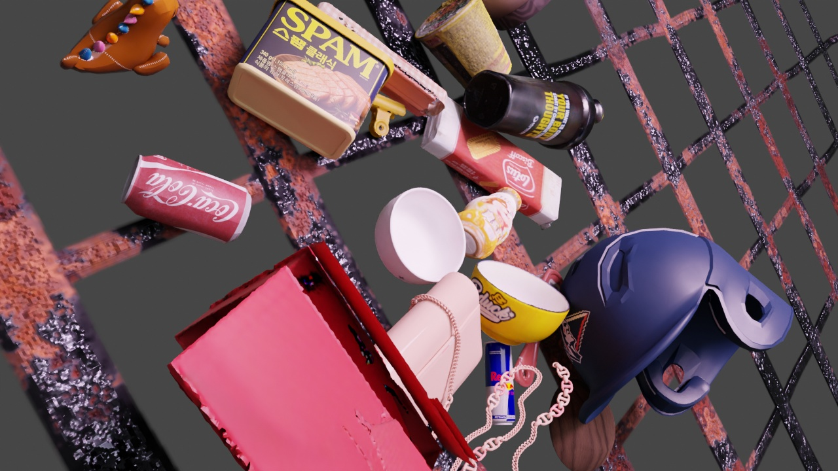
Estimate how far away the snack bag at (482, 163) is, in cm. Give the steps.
Opposite edges: (427, 118), (559, 212)
Physical size ~ 21.2 cm
Size in pixels = sqrt((559 - 427)**2 + (212 - 118)**2) = 162 px
Focal length ~ 600 px
Depth = focal length * physical size / size in pixels = 600 * 21.2 / 162 = 78.5 cm
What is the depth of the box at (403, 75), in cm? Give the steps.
Opposite edges: (317, 5), (446, 102)
Physical size ~ 18.5 cm
Size in pixels = sqrt((446 - 317)**2 + (102 - 5)**2) = 161 px
Depth = focal length * physical size / size in pixels = 600 * 18.5 / 161 = 68.9 cm
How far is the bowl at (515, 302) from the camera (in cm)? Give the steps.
Opposite edges: (479, 302), (568, 302)
Physical size ~ 10.4 cm
Size in pixels = 568 - 479 = 89 px
Depth = focal length * physical size / size in pixels = 600 * 10.4 / 89 = 70.1 cm
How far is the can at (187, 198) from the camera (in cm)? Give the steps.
Opposite edges: (128, 177), (247, 222)
Physical size ~ 10.9 cm
Size in pixels = sqrt((247 - 128)**2 + (222 - 177)**2) = 127 px
Depth = focal length * physical size / size in pixels = 600 * 10.9 / 127 = 51.5 cm
